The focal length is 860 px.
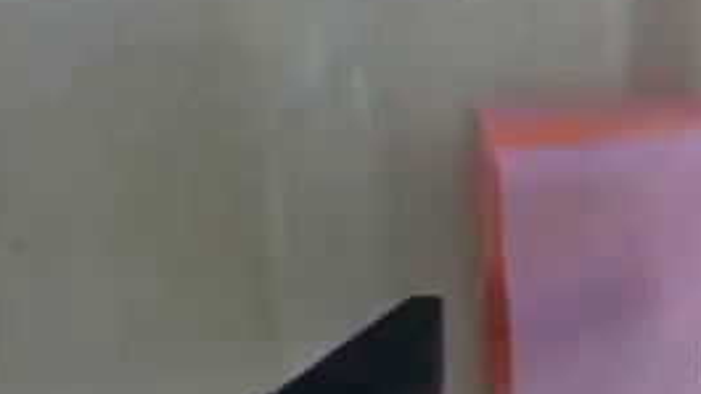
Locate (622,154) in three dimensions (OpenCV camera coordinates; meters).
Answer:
(0.037, -0.006, 0.113)

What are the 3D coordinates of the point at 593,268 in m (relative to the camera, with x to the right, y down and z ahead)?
(0.034, 0.010, 0.116)

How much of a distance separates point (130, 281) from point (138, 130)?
1.9cm

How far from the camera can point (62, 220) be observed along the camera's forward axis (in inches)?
4.33

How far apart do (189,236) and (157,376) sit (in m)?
0.019

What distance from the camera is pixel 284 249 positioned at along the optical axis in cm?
11.3

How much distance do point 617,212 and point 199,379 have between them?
0.060m

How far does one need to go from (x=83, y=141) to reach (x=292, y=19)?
2.8 centimetres

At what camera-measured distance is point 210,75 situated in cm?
10.7

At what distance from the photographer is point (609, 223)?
11.5 centimetres

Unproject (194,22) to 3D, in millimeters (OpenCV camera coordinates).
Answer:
(-18, -21, 106)

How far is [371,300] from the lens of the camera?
115 millimetres

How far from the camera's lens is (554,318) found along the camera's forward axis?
0.118 meters

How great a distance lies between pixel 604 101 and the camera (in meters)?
0.111

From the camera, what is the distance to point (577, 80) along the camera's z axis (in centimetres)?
11.0

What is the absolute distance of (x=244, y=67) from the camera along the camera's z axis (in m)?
0.107
